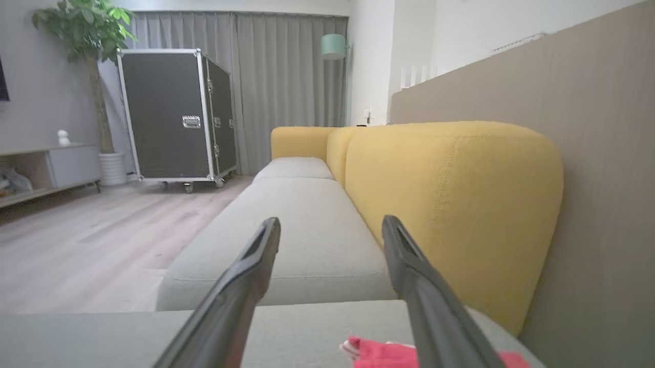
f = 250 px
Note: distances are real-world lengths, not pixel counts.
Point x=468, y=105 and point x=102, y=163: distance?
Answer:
Close to 339 centimeters.
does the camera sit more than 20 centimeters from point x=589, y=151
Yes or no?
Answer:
yes
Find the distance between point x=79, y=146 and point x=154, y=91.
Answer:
That's roughly 86 centimeters.
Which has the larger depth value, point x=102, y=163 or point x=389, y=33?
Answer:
Point x=102, y=163 lies farther out.
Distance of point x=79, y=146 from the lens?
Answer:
220 centimeters from the camera.
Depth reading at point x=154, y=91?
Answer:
I'd estimate 221 centimeters.
